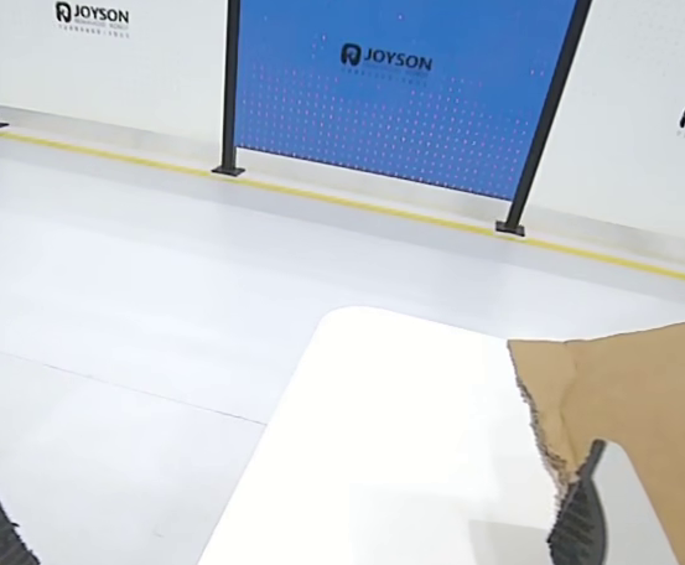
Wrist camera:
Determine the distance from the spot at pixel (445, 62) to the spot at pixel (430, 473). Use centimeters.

about 274.4 centimeters

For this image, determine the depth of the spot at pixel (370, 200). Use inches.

about 121.5 inches

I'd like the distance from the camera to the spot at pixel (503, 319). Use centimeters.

about 215.0 centimeters

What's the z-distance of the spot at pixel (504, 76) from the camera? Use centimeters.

about 283.6 centimeters

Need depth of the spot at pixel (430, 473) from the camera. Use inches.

about 13.9 inches

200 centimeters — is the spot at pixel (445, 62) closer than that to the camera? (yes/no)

no

